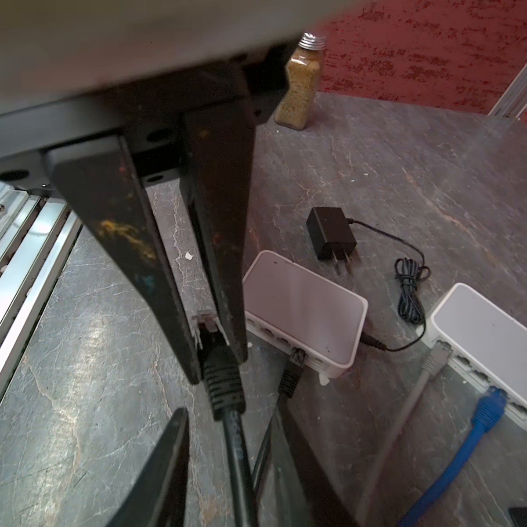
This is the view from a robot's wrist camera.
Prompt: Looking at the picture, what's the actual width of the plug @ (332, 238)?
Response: 4.0 cm

